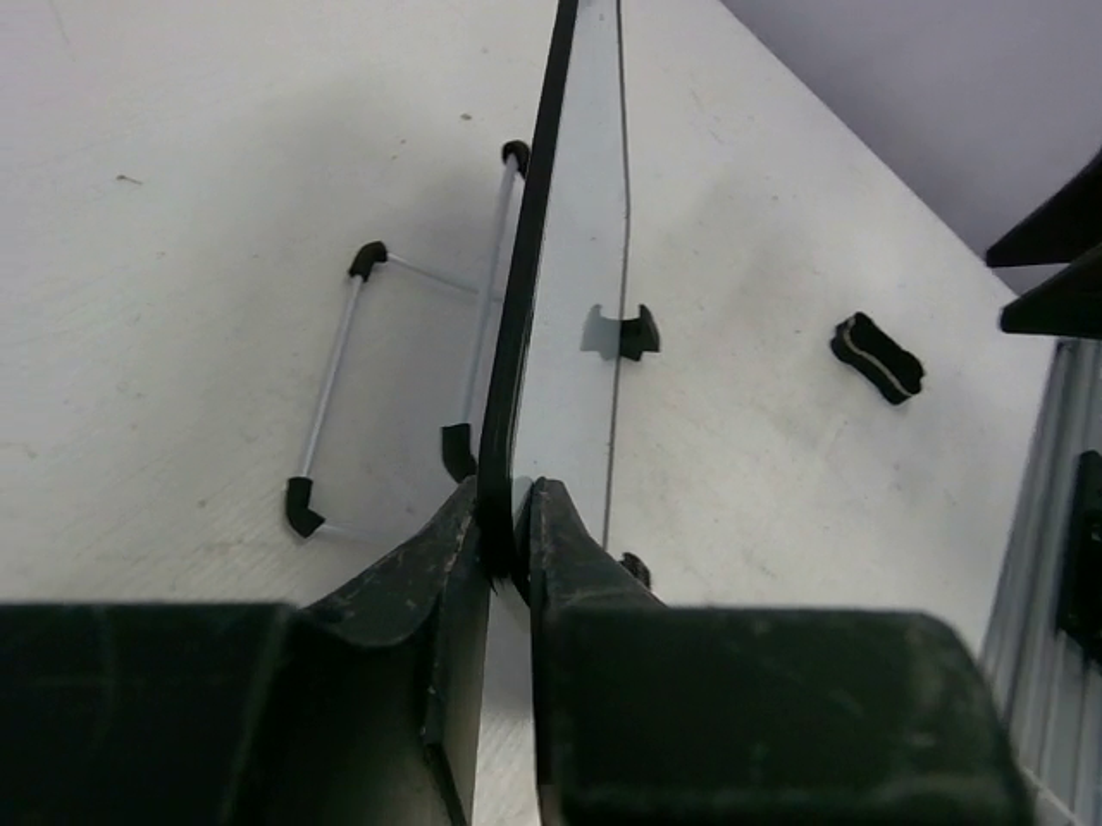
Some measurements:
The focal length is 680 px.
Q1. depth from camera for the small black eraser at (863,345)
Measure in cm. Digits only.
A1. 49.4

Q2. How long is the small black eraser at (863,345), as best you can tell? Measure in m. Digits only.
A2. 0.078

